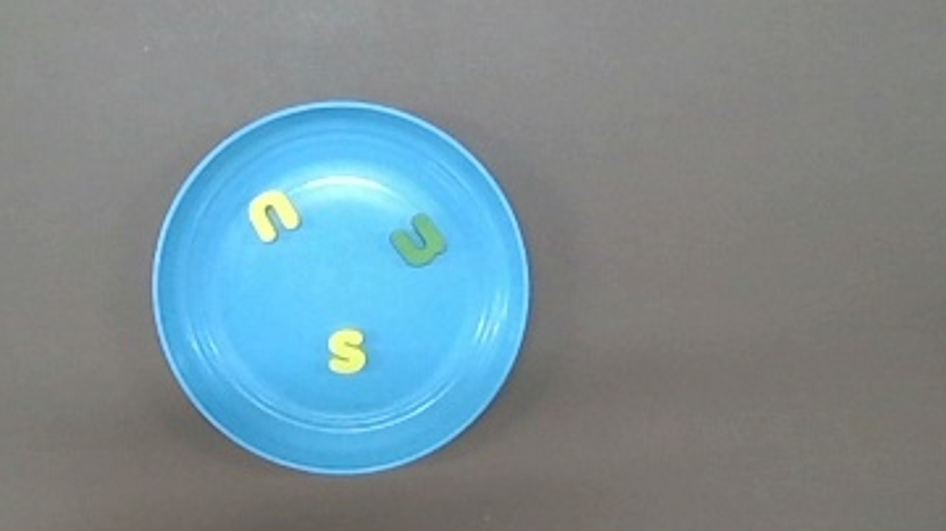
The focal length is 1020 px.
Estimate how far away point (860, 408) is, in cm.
57.5
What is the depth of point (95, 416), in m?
0.57
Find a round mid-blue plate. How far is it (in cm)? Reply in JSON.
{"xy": [337, 256], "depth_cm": 55.0}
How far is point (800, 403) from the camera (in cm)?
57.4
